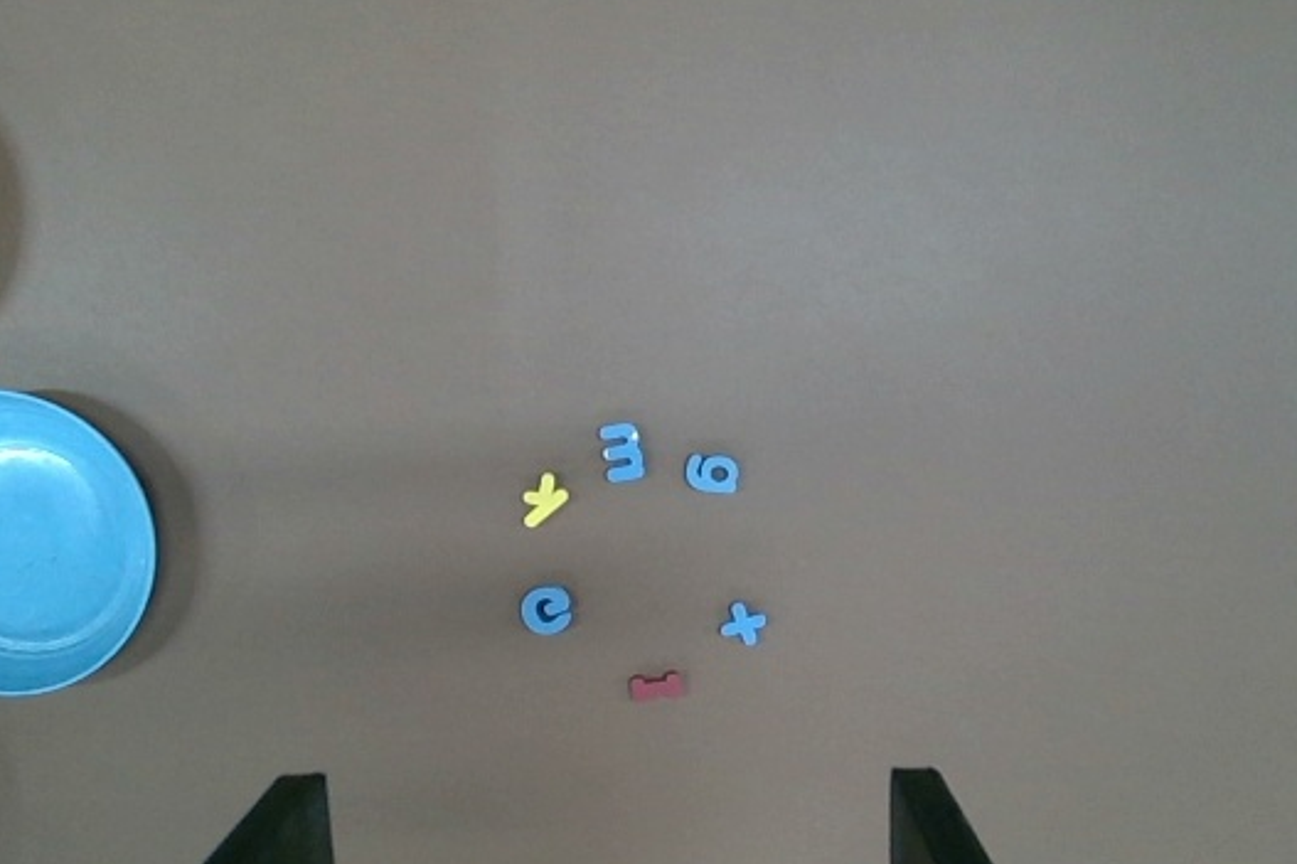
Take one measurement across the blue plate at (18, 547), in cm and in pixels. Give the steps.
Real size ≈ 19.5 cm
Opposite edges: (18, 395), (18, 695)
Size in the image = 695 - 395 = 300 px
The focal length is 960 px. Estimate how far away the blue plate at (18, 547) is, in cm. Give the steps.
Depth = focal length · real size / size in the image = 960 · 19.5 / 300 = 62.4 cm
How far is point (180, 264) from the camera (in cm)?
60.3
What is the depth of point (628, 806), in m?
0.641
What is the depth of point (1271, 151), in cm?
58.6
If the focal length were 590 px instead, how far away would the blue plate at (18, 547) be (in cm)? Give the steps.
Depth = focal length · real size / size in the image = 590 · 19.5 / 300 = 38.4 cm
